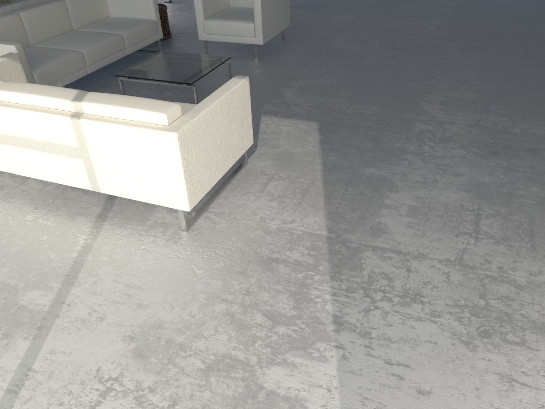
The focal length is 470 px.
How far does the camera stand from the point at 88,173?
2.53 metres

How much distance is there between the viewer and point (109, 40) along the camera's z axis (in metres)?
4.41

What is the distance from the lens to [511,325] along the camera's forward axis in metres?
1.90

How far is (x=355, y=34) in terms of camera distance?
5.52m

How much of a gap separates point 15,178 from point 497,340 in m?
2.91

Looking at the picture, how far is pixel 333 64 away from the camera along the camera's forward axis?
4664 mm

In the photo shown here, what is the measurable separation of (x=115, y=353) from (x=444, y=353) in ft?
4.21

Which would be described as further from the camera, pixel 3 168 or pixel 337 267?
pixel 3 168

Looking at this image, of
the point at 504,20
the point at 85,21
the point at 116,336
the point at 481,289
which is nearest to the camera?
the point at 116,336

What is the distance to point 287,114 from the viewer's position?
3.72m

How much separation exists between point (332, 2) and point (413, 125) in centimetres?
428

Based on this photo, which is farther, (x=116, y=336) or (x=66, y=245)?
(x=66, y=245)

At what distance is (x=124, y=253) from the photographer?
7.81 feet

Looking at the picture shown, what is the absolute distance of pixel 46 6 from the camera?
4405 mm

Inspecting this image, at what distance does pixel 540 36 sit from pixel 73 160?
504 cm

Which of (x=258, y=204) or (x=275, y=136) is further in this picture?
(x=275, y=136)

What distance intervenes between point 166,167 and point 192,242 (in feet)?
1.37

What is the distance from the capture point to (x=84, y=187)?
2606 mm

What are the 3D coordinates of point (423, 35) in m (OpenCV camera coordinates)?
(1.71, -1.91, 5.36)

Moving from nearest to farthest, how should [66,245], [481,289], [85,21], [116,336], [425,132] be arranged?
[116,336], [481,289], [66,245], [425,132], [85,21]

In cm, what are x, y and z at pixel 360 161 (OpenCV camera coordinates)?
(57, -28, 306)

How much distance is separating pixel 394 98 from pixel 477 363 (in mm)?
2591

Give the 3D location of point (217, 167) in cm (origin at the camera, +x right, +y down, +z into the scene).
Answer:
(-30, -20, 258)
